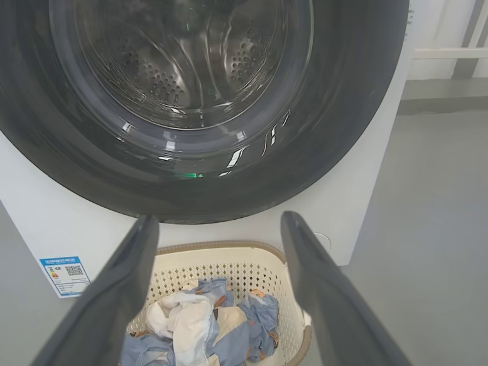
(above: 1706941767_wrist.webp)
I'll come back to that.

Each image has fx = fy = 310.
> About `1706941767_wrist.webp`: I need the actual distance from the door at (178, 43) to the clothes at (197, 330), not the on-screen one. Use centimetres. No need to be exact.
38
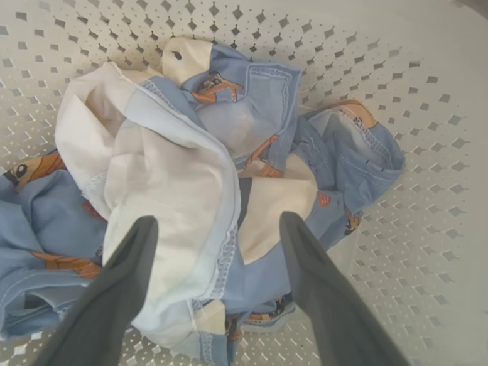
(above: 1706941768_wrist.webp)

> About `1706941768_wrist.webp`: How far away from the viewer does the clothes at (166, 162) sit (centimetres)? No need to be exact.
14
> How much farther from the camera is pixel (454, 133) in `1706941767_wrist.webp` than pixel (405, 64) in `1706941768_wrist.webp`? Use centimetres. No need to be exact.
98
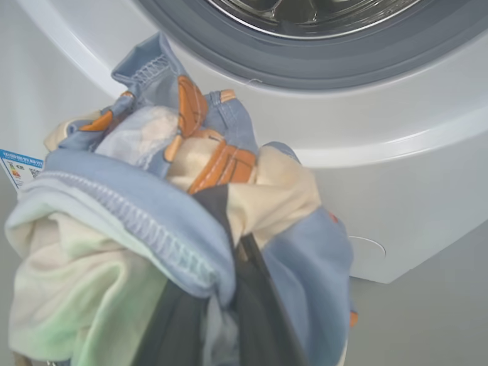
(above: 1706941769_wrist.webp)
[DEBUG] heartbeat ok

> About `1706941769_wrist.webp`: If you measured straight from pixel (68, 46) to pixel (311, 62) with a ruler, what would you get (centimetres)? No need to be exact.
20
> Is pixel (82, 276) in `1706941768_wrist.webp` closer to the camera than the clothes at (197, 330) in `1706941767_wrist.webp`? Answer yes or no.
Yes
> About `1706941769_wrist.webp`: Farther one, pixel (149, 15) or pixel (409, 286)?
pixel (409, 286)
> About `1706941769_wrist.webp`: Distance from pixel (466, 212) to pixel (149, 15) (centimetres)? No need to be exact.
36
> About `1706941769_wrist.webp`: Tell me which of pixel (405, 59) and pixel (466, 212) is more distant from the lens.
pixel (466, 212)
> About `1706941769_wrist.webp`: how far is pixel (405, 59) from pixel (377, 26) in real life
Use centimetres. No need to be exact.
4
